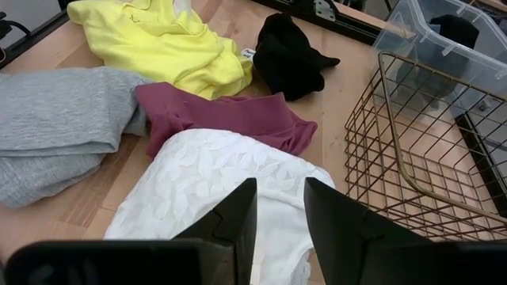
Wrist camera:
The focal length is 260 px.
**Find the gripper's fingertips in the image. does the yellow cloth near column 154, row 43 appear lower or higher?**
higher

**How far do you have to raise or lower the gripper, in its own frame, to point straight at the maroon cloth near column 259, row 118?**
down by 2.1 centimeters

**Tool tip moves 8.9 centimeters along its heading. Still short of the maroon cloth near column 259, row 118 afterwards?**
yes

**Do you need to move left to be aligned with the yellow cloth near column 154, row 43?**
yes

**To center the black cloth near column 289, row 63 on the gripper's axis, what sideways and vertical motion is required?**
right by 3.9 centimeters, up by 3.4 centimeters

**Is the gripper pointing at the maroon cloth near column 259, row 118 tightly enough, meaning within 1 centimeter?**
no

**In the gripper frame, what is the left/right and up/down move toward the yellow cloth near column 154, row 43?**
left by 14.1 centimeters, up by 6.1 centimeters

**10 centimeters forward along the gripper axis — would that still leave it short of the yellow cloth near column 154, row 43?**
yes

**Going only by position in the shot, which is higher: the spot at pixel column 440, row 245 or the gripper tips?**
the gripper tips

